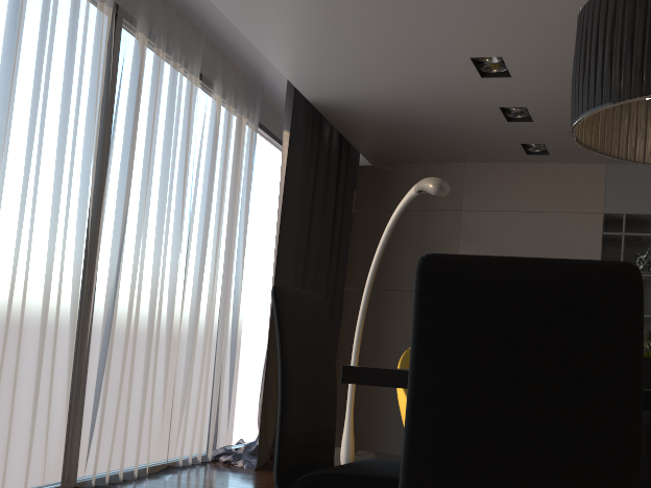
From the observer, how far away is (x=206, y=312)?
6.00 m

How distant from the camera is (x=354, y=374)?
2025 millimetres

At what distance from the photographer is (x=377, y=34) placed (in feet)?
16.2

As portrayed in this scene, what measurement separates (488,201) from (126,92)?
364cm

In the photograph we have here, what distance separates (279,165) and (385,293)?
1435 millimetres

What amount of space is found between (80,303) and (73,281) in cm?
16

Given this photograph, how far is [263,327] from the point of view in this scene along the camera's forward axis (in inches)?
291

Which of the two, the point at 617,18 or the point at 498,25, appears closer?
the point at 617,18

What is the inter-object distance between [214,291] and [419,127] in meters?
1.94

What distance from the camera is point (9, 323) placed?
13.1ft

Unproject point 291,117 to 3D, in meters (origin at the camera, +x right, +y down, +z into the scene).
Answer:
(-0.24, -0.89, 6.55)

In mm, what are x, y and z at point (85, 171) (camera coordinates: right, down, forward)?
(-1144, -343, 4452)

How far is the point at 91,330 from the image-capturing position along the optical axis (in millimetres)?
4677

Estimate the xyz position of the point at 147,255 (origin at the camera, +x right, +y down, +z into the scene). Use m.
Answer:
(-1.00, 0.07, 5.23)

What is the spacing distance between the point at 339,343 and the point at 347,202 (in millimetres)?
1252

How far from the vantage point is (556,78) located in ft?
17.6

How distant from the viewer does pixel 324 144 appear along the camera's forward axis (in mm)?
7139

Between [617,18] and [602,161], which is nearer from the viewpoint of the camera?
[617,18]

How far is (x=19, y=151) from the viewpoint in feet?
13.1

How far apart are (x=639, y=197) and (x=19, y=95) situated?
4943mm

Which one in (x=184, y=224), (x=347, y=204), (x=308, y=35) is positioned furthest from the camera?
(x=347, y=204)

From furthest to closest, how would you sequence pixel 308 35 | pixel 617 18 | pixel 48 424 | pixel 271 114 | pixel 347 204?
pixel 347 204
pixel 271 114
pixel 308 35
pixel 48 424
pixel 617 18

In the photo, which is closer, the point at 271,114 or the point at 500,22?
the point at 500,22
